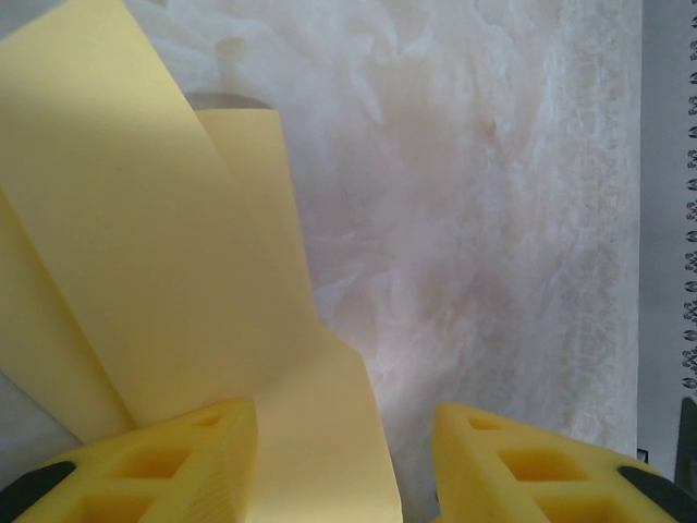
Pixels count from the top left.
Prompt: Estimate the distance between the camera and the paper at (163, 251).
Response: 8.1 cm

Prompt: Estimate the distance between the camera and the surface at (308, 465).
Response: 10.8 cm

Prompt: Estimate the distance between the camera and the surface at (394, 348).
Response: 14.4 cm

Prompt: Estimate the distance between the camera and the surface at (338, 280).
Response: 12.3 cm

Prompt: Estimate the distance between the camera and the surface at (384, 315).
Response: 13.9 cm

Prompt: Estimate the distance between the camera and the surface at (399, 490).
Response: 14.8 cm

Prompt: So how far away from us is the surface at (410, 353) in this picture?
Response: 15.1 cm

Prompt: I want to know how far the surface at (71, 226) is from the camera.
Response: 7.0 cm

